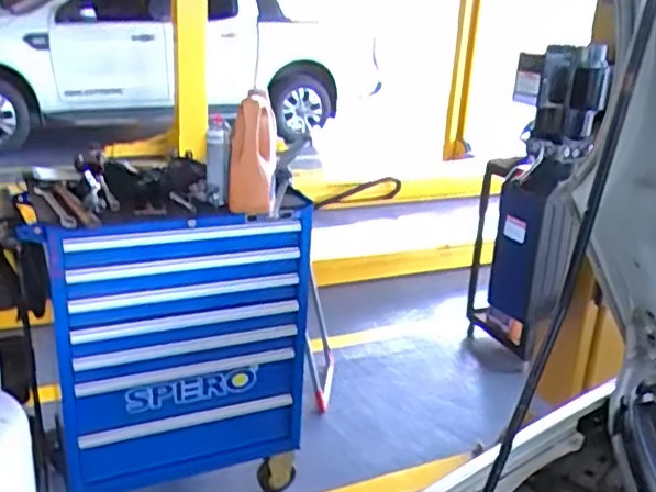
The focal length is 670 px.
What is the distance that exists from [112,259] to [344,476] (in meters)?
1.072

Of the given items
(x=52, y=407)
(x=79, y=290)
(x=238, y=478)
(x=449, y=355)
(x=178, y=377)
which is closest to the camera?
(x=79, y=290)

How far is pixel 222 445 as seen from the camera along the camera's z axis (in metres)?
1.868

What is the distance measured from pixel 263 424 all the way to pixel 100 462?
442 millimetres

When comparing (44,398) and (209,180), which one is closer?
(209,180)

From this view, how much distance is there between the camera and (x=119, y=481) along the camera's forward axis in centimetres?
178.1

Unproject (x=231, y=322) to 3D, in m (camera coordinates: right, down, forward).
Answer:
(-0.251, 0.198, 1.732)

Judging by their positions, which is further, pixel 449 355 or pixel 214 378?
pixel 449 355

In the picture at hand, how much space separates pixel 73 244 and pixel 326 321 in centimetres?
148.2

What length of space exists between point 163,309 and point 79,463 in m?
0.480

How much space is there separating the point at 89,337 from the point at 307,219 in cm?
60.1

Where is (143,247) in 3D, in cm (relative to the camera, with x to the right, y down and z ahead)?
(-42.8, 0.4, 154.7)

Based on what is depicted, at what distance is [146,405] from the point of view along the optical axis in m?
1.726

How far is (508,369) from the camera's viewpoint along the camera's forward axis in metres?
2.675

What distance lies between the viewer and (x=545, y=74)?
5.147ft

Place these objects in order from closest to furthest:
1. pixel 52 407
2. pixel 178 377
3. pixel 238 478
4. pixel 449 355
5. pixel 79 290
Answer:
pixel 79 290, pixel 178 377, pixel 238 478, pixel 52 407, pixel 449 355

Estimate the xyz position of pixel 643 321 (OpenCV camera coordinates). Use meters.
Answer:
(0.358, 0.086, 0.759)

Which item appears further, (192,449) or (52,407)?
(52,407)

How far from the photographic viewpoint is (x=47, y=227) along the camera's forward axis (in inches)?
58.72

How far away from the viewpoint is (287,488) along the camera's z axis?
201.7cm

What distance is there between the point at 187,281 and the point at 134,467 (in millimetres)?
555

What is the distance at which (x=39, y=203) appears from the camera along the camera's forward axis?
1.753 meters

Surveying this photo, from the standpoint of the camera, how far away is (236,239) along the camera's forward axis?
5.256ft
